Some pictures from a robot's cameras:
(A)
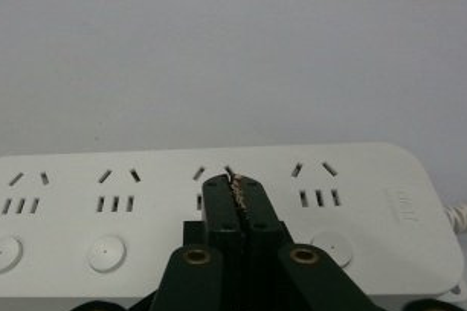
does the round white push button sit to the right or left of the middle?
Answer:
left
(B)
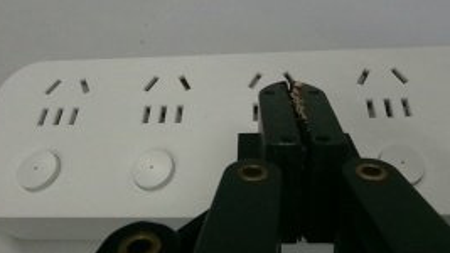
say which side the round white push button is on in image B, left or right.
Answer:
left
